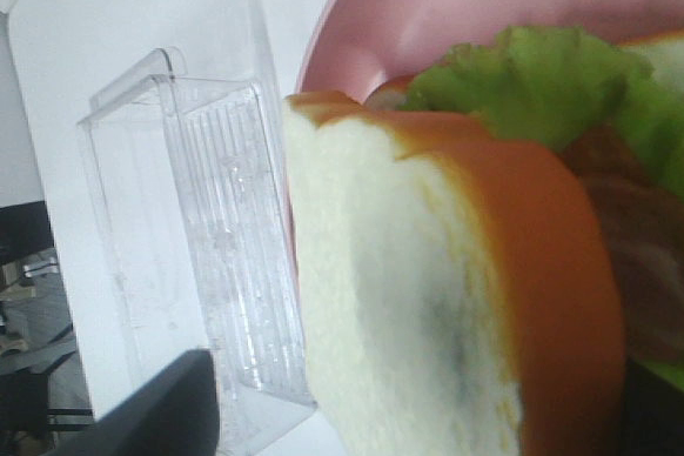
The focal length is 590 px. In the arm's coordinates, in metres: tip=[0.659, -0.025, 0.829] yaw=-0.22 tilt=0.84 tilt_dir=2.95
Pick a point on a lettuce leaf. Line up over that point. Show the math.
Lettuce leaf: at (542, 86)
Going straight down, the gripper lands at: (589, 264)
Gap right in the image ~ -0.008 m
Gap up in the image ~ 0.054 m
Image right, in the arm's axes = (cos(yaw), sin(yaw)) = (cos(-0.22), sin(-0.22)) = (0.976, -0.218)
Image up, in the arm's axes = (-sin(yaw), cos(yaw)) = (0.218, 0.976)
Move = gap right * image right + gap up * image up = -0.008 * (0.976, -0.218) + 0.054 * (0.218, 0.976) = (0.004, 0.054) m
Target = tip + move = (0.659, -0.025) + (0.004, 0.054) = (0.663, 0.029) m
Distance to move = sqrt(0.004**2 + 0.054**2) = 0.054 m
Lined up before the move (within 0.02 m)? 0.054 >= 0.02, so no
